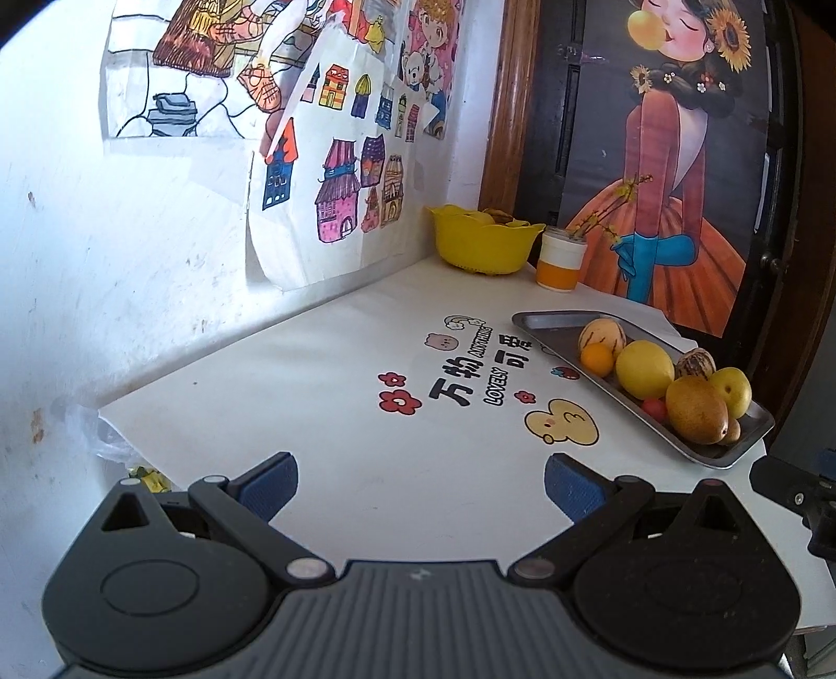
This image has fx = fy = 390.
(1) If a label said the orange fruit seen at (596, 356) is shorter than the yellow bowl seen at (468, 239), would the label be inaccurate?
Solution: No
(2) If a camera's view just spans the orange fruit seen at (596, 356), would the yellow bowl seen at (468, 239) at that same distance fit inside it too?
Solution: No
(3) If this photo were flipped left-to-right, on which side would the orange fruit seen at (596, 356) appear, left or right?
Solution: Left
